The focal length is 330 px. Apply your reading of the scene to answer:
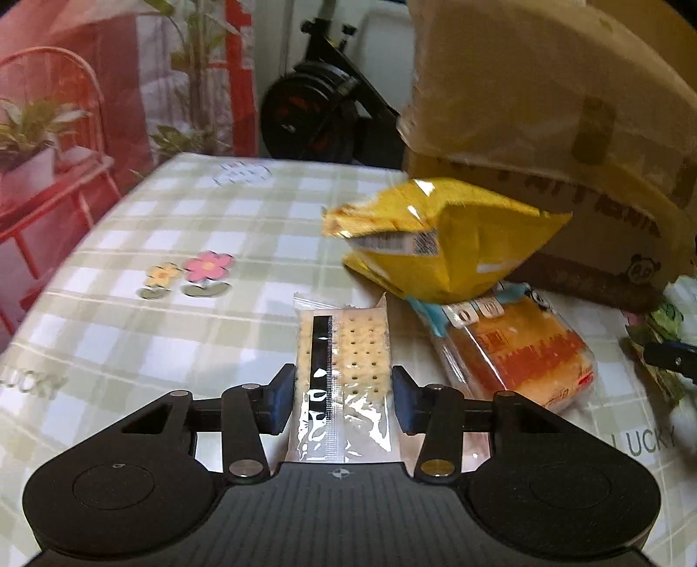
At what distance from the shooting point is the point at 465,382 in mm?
138

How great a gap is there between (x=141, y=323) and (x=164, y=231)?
0.114 metres

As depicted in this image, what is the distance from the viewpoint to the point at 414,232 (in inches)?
5.13

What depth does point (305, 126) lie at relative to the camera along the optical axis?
105.8 centimetres

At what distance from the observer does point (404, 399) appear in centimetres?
10.4

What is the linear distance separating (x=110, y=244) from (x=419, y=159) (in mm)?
281

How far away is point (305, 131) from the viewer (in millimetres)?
1070

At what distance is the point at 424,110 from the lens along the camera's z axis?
0.173 metres

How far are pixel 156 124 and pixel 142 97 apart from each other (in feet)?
0.285

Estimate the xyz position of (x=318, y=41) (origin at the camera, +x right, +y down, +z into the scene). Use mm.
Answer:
(-94, -840, 846)

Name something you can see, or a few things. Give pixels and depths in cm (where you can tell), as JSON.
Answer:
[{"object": "yellow bag", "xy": [444, 244], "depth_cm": 13.6}, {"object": "orange cake packet", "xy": [522, 349], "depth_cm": 13.5}, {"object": "checked tablecloth", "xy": [144, 344], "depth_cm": 17.5}, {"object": "exercise bike", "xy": [317, 122], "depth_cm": 102.1}, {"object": "red backdrop", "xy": [65, 109]}]

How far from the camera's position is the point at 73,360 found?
0.515 feet

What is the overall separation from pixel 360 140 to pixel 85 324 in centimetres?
105.5

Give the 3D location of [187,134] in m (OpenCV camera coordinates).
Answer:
(-0.415, -0.414, 0.704)

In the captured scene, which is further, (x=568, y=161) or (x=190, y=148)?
(x=190, y=148)

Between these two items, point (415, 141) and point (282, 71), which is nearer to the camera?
point (415, 141)

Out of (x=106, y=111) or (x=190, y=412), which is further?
(x=106, y=111)

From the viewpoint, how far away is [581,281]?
0.209 metres
